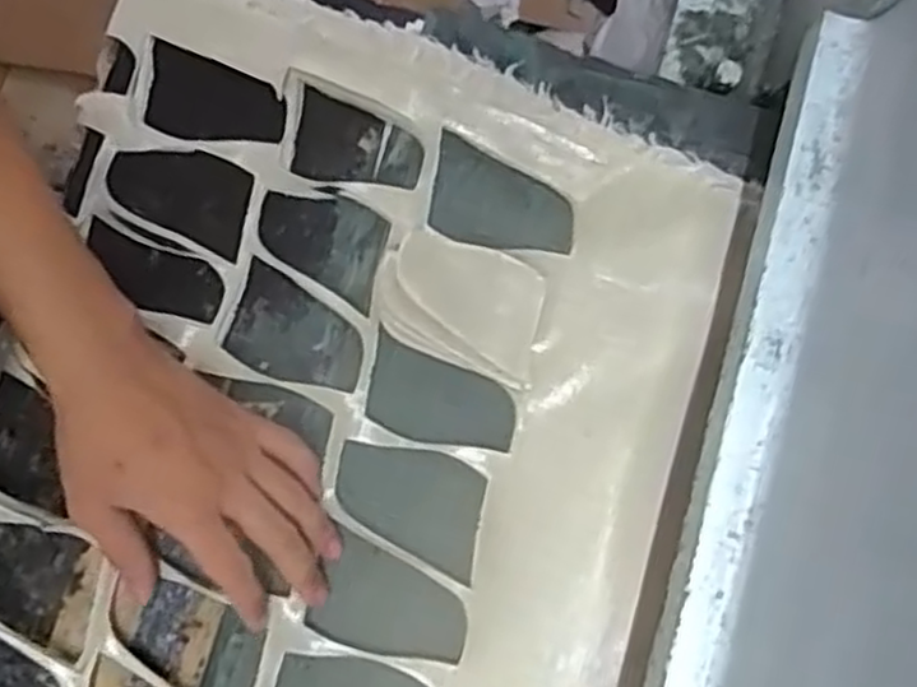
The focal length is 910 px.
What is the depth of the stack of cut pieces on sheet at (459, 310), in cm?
52.7
